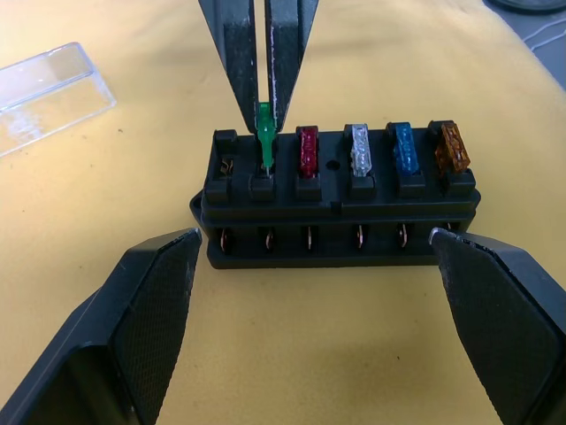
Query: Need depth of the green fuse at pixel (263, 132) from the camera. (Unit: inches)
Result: 4.4 inches
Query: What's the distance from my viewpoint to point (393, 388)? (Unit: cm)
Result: 10.8 centimetres
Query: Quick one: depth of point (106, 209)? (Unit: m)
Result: 0.161 metres
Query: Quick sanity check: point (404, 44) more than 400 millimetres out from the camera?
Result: No
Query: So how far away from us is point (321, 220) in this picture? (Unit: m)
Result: 0.120 metres
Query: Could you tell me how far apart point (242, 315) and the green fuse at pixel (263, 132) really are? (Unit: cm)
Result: 6.8 centimetres
